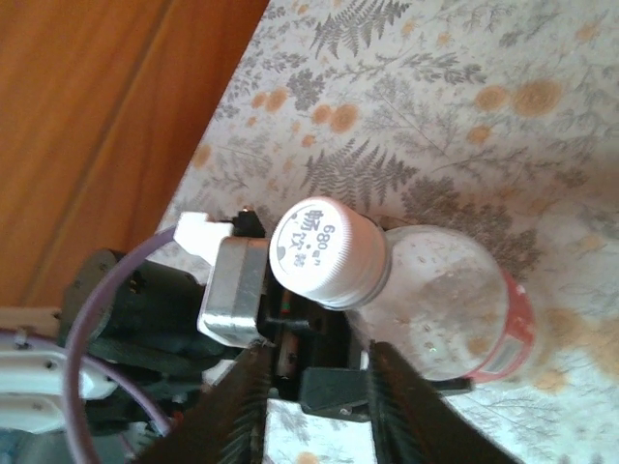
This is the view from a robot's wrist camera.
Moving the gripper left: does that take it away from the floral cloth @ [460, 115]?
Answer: yep
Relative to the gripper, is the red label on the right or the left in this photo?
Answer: right
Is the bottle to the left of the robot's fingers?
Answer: nope
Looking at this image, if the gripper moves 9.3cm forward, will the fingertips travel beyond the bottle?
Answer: yep
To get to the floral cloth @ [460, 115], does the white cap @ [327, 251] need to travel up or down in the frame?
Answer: up
